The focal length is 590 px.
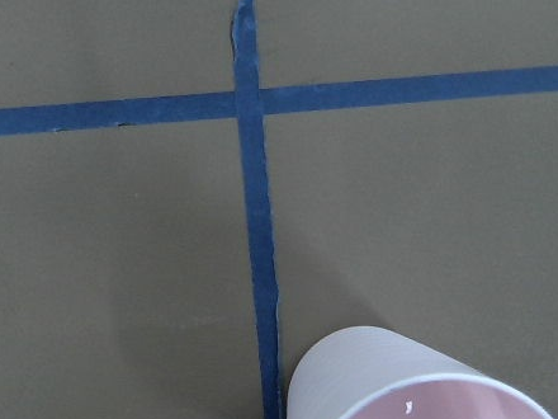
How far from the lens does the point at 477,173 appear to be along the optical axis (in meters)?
0.23

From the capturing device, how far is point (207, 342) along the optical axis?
224mm

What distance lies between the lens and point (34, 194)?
214 millimetres

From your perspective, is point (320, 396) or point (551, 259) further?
point (551, 259)

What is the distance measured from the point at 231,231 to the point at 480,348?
108 millimetres

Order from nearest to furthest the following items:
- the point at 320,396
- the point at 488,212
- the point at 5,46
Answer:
the point at 320,396
the point at 5,46
the point at 488,212

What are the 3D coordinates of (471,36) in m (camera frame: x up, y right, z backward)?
(0.067, 0.074, -0.227)

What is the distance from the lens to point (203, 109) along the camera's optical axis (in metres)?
0.22

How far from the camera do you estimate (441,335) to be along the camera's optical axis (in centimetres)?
23.4

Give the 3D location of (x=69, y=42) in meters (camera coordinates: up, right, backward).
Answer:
(0.061, -0.077, -0.211)

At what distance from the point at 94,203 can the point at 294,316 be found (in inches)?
3.40

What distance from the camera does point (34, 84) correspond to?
21.1 centimetres

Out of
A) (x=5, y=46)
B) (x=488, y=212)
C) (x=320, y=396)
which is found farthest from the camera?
(x=488, y=212)

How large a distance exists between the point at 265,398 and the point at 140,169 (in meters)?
0.10

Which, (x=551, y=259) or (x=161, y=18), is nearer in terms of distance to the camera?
(x=161, y=18)

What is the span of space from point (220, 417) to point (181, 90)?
0.12 meters

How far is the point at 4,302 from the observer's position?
8.47 inches

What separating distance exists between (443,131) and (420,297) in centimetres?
6.5

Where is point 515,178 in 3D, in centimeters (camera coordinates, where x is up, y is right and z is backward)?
(1.2, 9.2, -23.3)

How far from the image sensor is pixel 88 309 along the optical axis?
0.22 m

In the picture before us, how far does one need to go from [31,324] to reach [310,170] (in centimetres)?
11.8

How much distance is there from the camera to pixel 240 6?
217 mm

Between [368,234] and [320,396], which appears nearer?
[320,396]
